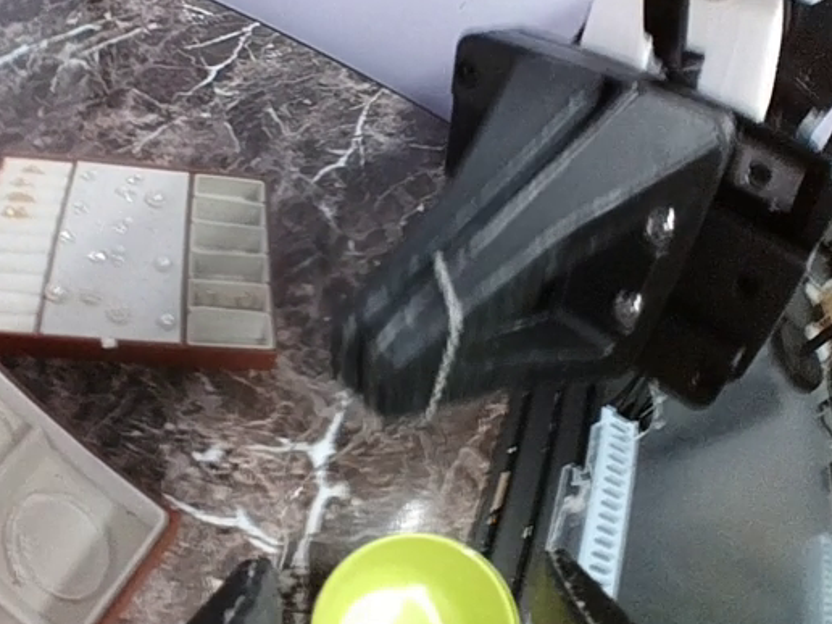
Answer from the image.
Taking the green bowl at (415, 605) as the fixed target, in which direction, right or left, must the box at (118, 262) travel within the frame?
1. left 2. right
2.
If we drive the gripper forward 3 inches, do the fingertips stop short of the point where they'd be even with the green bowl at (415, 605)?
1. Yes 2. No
1.
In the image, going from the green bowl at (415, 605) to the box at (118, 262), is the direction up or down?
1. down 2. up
2.
